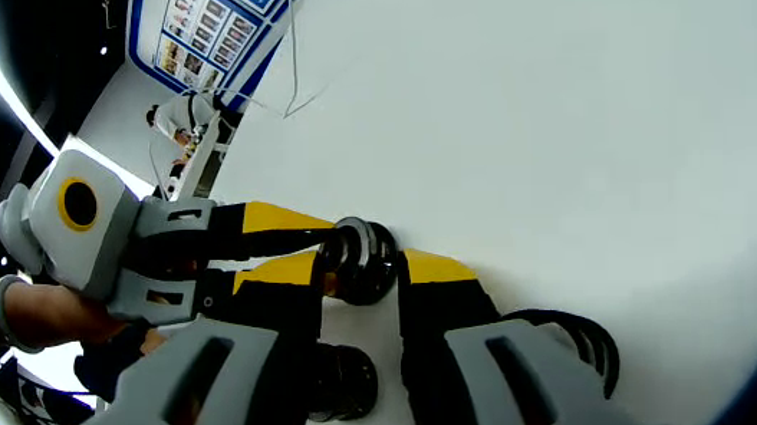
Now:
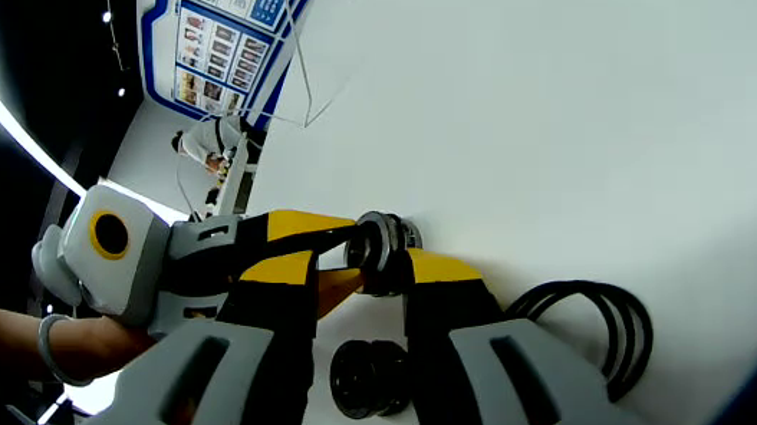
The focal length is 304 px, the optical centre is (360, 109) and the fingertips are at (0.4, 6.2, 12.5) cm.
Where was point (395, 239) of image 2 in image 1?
[374, 247]
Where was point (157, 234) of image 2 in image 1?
[125, 209]
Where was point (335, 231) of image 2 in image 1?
[313, 232]
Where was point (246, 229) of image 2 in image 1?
[220, 216]
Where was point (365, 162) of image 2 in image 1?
[346, 165]
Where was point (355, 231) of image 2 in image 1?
[332, 234]
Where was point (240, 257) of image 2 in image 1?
[211, 245]
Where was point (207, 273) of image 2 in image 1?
[174, 257]
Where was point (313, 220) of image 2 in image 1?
[291, 217]
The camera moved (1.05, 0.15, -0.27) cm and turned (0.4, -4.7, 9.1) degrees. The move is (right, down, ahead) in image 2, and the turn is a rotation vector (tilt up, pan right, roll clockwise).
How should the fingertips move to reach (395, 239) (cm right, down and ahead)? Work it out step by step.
Same point in image 1: (374, 247)
Lens distortion: small
With the camera's turn undone = (374, 247) rotated by (-0.4, 4.7, -9.1) degrees = (421, 245)
Disparity in x = 421 - 395 = 26 px
Pixels from centre = 421 - 360 = 61 px
Depth = (focal length · move right - pixels from centre · move ahead) / disparity = (304 · 1.05 - 61 · (-0.27)) / 26 = (319.2 - (-16.47)) / 26 = 335.67 / 26 = 12.9 cm
Right of the camera ≈ 1.6 cm
Down from the camera ≈ 5.9 cm
From the fingertips = (right, down, depth) - fingertips = (1.6, 5.9, 12.9) - (0.4, 6.2, 12.5) = (1.2, -0.3, 0.4) cm
Between the fingers? yes
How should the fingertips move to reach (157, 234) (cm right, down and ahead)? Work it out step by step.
Same point in image 1: (125, 209)
Lens distortion: too large to triangulate
Depth ≈ 14.2 cm
Right of the camera ≈ -12.2 cm
Down from the camera ≈ 7.5 cm
From the fingertips = (right, down, depth) - fingertips = (-12.2, 7.5, 14.2) - (0.4, 6.2, 12.5) = (-12.6, 1.3, 1.7) cm
Between the fingers? no
